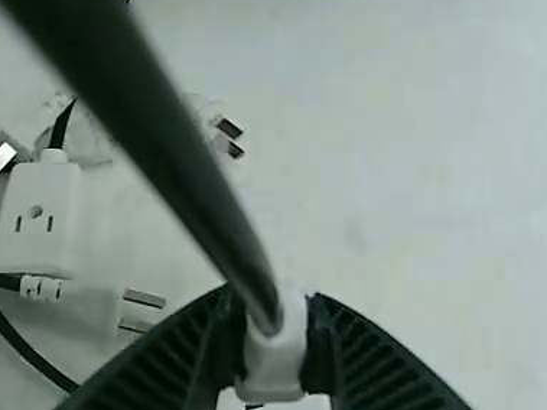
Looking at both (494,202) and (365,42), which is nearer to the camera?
(494,202)

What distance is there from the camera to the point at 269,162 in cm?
28.6

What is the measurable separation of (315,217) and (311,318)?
15.1 cm

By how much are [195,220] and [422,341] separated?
19.7 cm

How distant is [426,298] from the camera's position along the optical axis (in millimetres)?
255

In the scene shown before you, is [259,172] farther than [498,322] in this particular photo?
Yes

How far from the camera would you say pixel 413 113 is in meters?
0.293

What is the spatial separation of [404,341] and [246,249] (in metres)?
0.181

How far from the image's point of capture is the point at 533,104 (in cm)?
29.2

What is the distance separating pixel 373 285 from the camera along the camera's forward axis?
0.848ft

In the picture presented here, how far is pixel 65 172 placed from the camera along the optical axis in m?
0.263

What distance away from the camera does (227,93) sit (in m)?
0.304

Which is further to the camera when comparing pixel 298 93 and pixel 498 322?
pixel 298 93

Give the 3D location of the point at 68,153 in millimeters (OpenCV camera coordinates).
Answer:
(-89, -22, 288)

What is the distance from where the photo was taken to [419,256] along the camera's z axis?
26.3 centimetres

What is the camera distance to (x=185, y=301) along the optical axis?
0.854 feet

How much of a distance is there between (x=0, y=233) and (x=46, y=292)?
29mm

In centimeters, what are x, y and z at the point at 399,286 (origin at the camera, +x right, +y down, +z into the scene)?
(5.0, 3.2, 25.8)

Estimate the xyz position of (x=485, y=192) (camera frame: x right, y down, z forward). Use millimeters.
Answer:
(89, -5, 273)

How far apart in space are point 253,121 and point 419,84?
0.257ft

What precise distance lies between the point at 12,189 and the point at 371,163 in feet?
0.483
